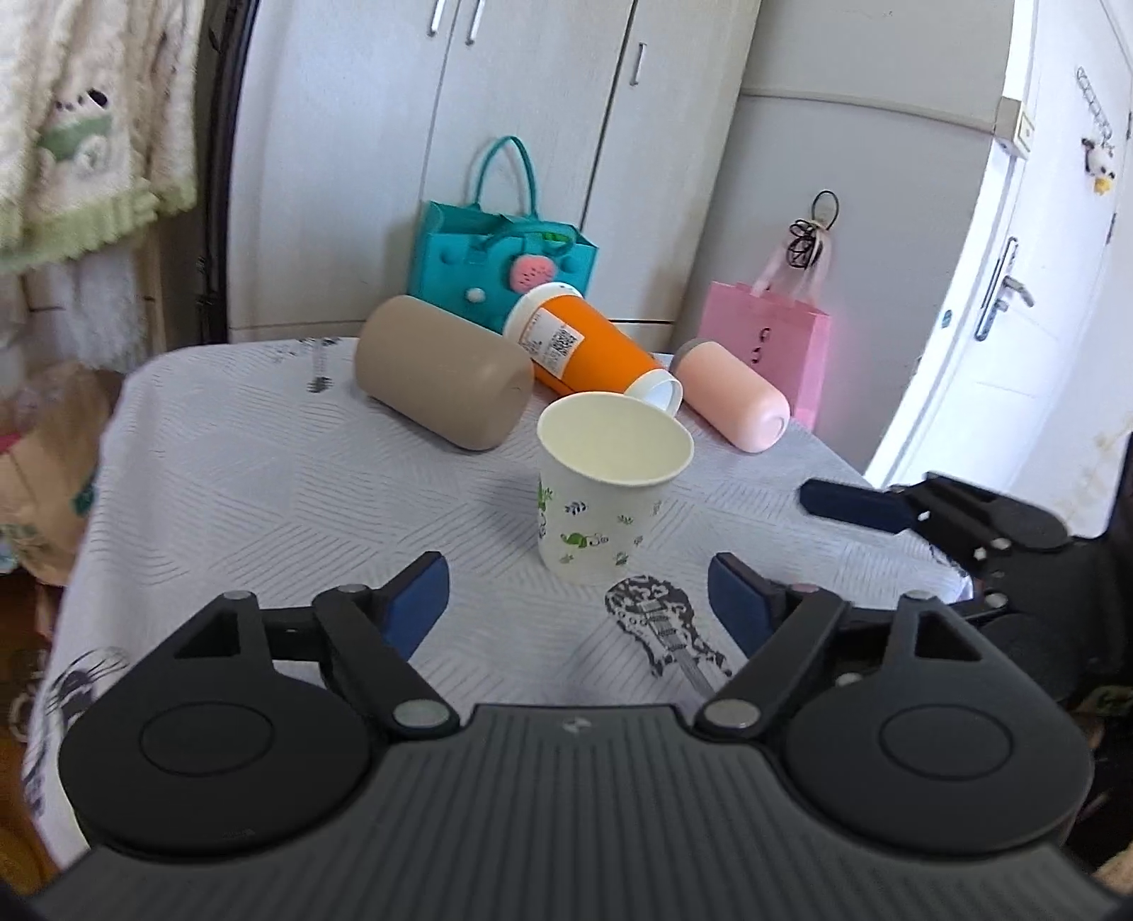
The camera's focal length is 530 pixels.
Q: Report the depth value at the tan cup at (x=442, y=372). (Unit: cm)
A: 30.8 cm
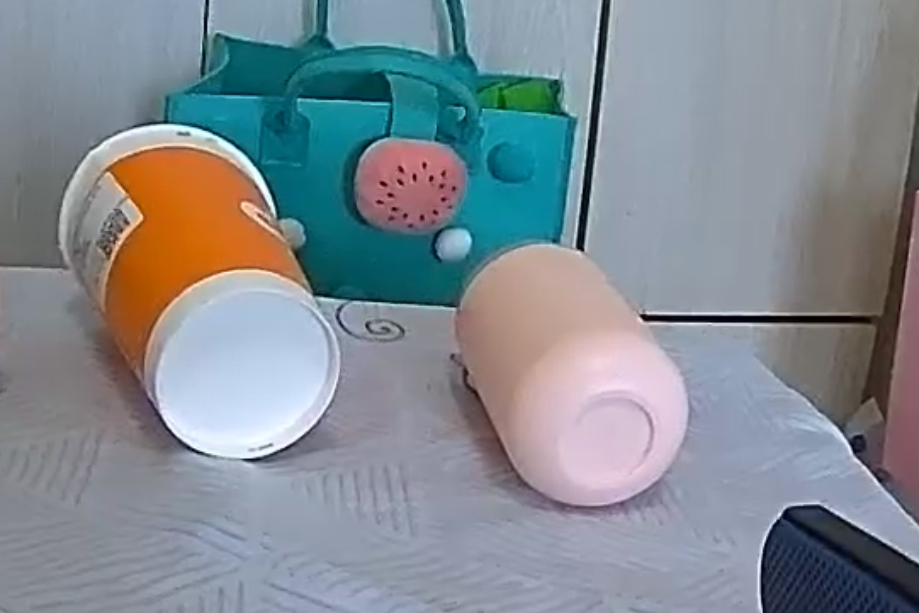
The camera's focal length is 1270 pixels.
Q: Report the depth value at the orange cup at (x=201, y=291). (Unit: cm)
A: 37.9 cm
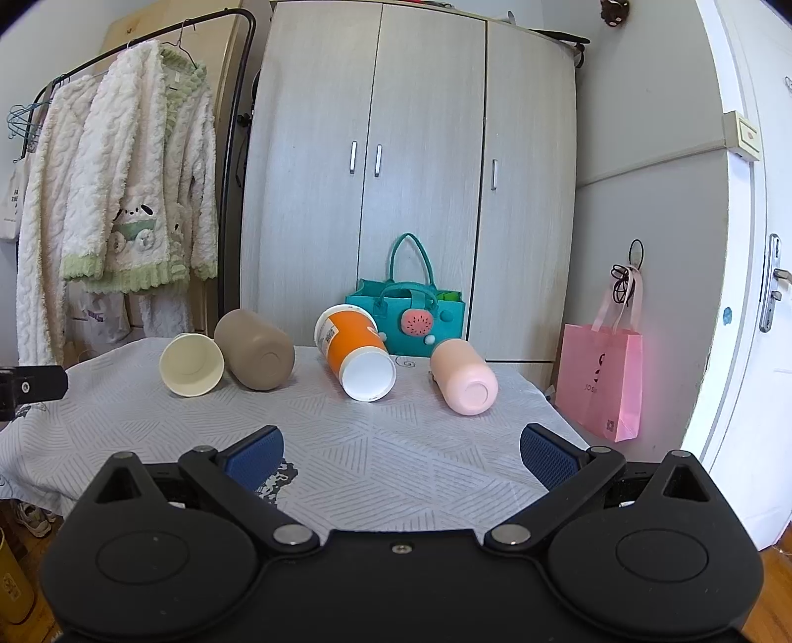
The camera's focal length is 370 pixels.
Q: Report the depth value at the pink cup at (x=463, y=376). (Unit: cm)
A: 37.2 cm
